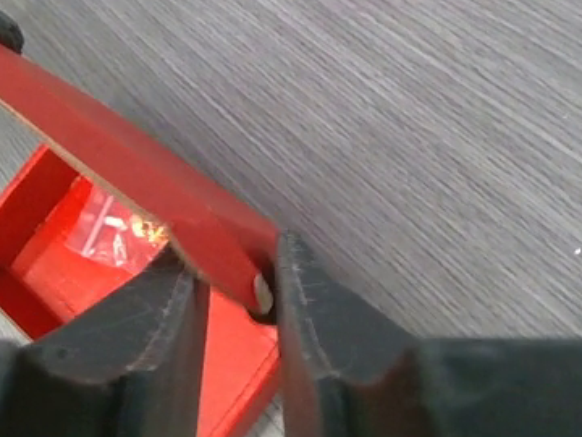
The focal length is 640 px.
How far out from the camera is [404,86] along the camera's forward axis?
0.233m

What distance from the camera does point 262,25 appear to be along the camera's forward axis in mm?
259

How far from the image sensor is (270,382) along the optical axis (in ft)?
0.695

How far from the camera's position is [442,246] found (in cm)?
21.5

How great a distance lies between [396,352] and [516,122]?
162 millimetres

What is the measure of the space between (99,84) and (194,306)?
0.653 ft

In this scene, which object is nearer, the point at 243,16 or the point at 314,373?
the point at 314,373

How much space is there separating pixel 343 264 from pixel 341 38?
0.295ft

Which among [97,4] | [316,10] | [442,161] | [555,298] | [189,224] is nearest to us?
[189,224]

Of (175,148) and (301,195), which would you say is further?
(175,148)

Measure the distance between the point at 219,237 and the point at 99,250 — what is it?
13.5cm

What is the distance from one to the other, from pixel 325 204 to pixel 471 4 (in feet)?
0.306

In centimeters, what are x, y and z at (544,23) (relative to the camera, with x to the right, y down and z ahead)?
(9.0, -6.9, 22.5)

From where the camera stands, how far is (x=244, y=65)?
256 mm

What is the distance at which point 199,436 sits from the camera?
0.722 feet

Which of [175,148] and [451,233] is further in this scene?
[175,148]

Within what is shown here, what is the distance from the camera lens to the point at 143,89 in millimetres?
268

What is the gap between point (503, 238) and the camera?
0.688 feet

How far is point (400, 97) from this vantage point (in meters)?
0.233

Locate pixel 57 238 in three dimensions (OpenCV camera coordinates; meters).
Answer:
(-0.096, 0.008, 0.256)

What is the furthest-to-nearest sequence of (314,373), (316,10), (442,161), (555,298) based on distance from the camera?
(316,10) > (442,161) > (555,298) > (314,373)

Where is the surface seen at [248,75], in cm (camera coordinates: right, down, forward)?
(-1.8, -5.8, 25.4)

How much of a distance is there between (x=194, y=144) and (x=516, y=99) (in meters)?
0.121
